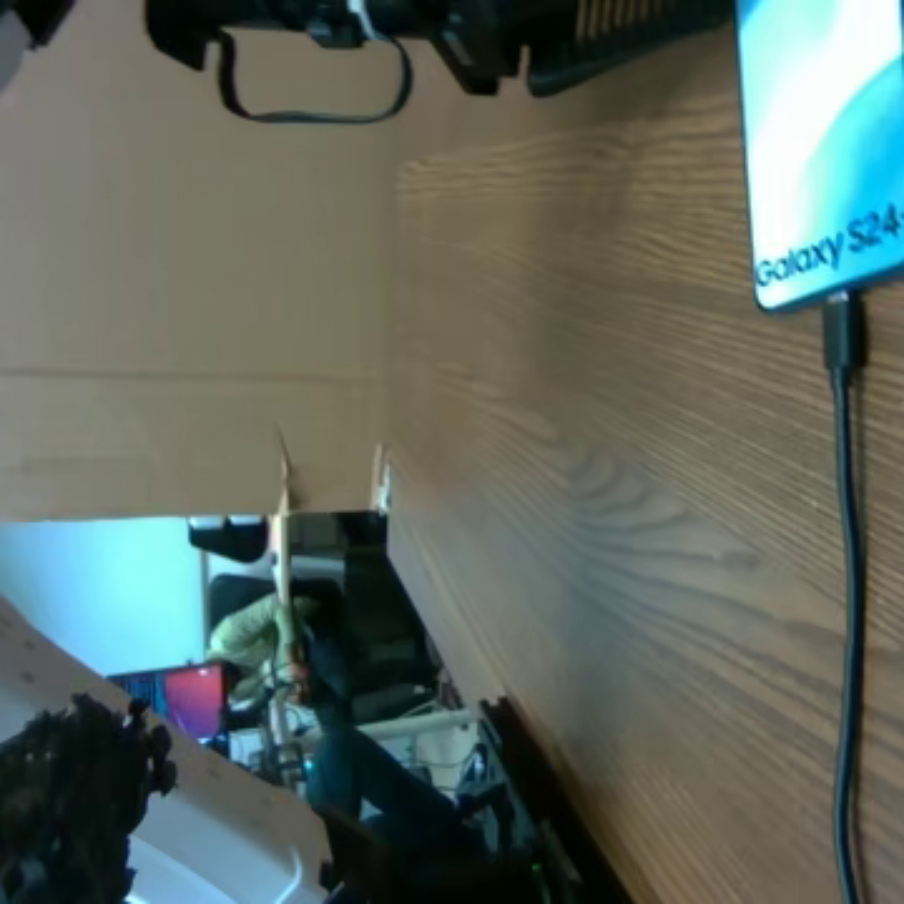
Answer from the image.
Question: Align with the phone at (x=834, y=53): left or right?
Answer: Easy: right.

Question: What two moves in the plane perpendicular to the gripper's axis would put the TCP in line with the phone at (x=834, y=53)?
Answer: Go 85 millimetres right and 78 millimetres up.

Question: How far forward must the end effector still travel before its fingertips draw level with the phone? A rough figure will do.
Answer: Something like 197 millimetres.

